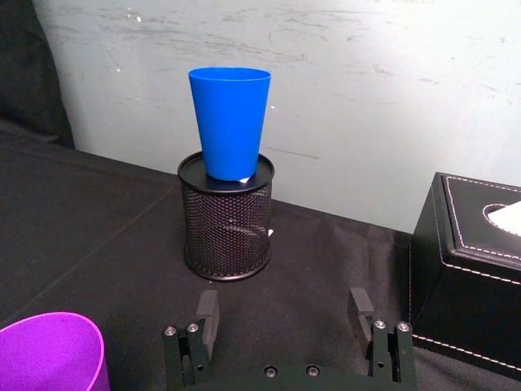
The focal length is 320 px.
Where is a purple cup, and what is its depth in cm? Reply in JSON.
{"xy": [49, 355], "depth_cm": 16.9}
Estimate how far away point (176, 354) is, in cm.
13.2
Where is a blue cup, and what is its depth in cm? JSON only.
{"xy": [230, 122], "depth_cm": 23.3}
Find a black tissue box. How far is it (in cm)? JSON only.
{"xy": [473, 268], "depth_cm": 20.0}
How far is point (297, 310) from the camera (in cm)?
27.4
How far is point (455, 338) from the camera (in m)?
0.233
